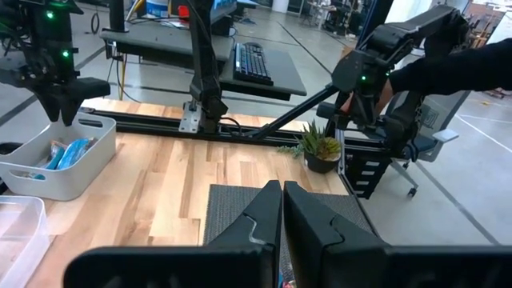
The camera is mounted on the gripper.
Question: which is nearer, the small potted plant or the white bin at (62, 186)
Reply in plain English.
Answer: That's the white bin.

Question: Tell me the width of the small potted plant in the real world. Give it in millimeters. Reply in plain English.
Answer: I'd put it at 113 mm.

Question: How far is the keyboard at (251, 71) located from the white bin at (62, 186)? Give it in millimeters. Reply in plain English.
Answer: It's about 755 mm.

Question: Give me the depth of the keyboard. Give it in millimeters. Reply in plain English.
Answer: Depth: 1032 mm.

